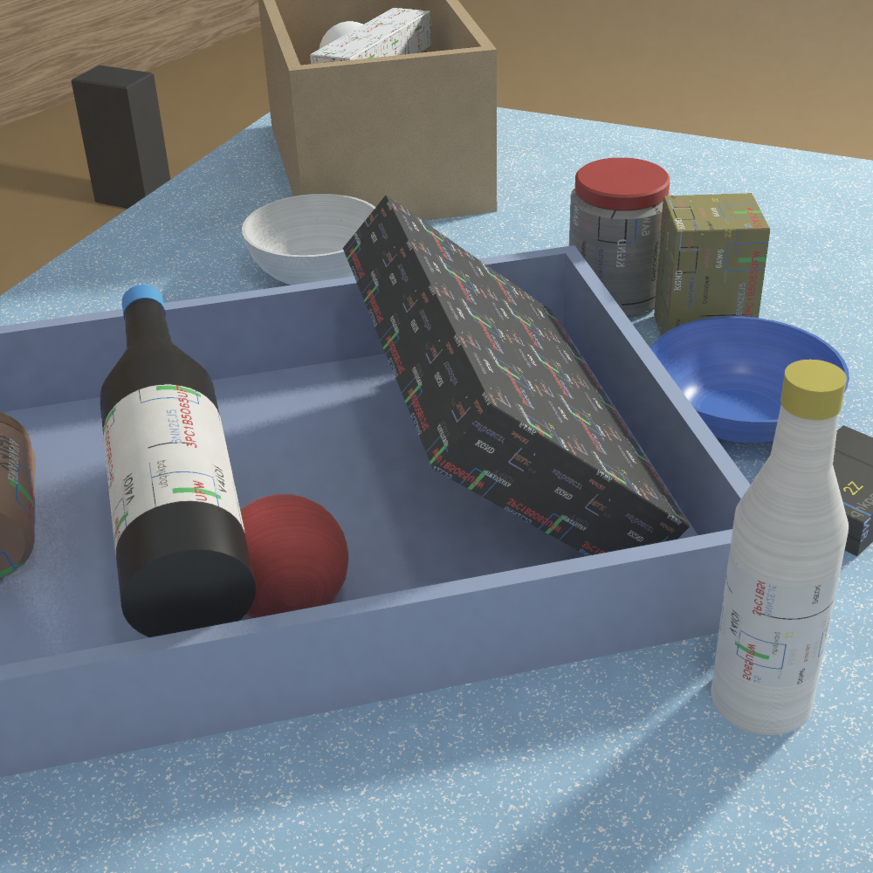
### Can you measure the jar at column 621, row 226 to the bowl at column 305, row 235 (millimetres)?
333 millimetres.

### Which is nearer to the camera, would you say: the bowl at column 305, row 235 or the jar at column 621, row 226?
The jar.

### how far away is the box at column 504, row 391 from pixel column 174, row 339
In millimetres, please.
370 millimetres.

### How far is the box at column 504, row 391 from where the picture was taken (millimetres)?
790 millimetres.

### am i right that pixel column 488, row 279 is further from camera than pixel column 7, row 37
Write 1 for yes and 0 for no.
0

